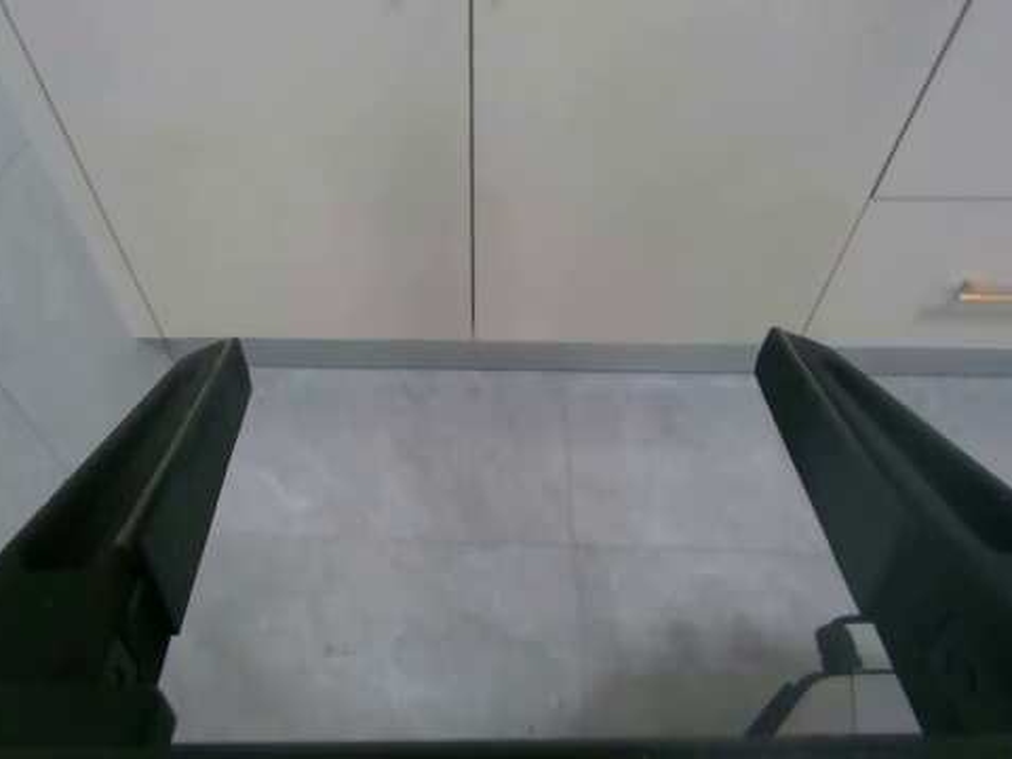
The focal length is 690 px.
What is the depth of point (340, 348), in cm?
103.5
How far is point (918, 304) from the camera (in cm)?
85.3
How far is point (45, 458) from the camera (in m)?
0.73
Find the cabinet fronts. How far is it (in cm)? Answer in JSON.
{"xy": [629, 146], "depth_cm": 69.8}
